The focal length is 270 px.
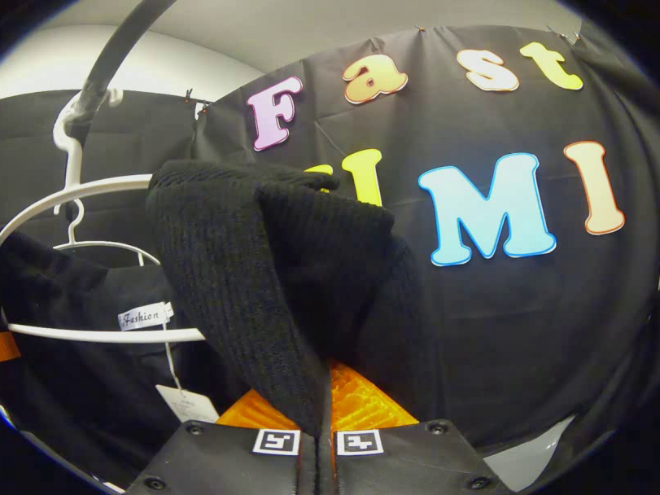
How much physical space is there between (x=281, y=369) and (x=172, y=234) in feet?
0.219

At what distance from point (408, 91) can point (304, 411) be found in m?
0.871

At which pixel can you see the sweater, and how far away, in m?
[249,265], 0.085 m

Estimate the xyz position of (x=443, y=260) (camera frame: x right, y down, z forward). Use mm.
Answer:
(293, 37, 627)

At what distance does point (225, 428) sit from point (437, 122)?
796mm

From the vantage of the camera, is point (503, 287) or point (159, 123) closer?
point (503, 287)

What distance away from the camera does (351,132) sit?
2.437ft

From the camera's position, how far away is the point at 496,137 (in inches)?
20.98

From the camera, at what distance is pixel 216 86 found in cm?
190.4

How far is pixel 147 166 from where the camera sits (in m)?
0.964

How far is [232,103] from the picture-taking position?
1.005m

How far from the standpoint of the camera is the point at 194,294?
81 millimetres

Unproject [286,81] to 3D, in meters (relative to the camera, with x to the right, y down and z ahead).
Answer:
(-0.174, -0.789, 0.871)

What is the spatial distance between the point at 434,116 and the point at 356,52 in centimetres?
47.9

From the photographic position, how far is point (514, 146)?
0.510 meters

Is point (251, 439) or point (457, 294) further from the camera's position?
point (457, 294)

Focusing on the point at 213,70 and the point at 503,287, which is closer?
the point at 503,287

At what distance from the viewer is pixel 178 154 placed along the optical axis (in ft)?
3.448
